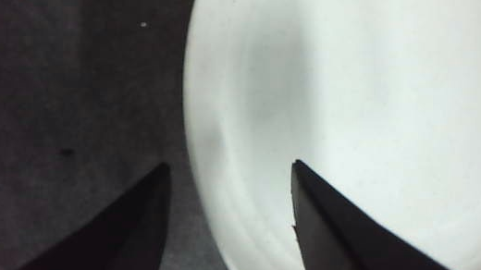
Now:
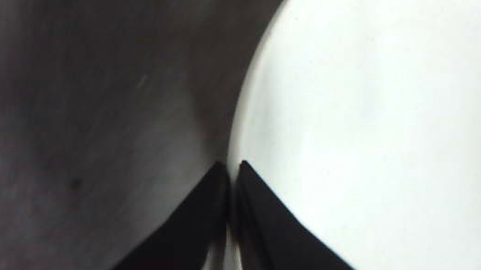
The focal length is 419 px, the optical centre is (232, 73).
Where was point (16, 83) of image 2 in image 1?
out of view
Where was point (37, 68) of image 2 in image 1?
[8, 10]
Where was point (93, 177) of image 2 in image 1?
[89, 144]
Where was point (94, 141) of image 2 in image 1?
[87, 100]
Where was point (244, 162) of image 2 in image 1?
on the gripper
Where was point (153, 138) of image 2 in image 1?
[160, 95]
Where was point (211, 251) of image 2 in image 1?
on the gripper
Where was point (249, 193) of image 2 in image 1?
on the gripper
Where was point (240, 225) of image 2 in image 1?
on the gripper
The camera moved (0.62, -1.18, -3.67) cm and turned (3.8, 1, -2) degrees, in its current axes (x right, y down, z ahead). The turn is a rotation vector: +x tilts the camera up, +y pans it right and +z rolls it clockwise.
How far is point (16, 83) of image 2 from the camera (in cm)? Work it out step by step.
In image 1: out of view, so can't triangulate
Estimated depth ~ 16.8 cm
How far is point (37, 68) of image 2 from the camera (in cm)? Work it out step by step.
In image 1: (8, 10)
Lens distortion: small
With the camera's turn undone = (8, 10) rotated by (-3.8, -1, 2) degrees = (2, 30)
Disparity in y = 30 - 68 = -38 px
Pixels from centre = 30 - 73 = -43 px
Depth = (focal length * move down - pixels from centre * move ahead) / disparity = (419 * (-1.18) - (-43) * (-3.67)) / (-38) = (-494.42 - 157.81) / (-38) = -652.23 / (-38) = 17.2 cm
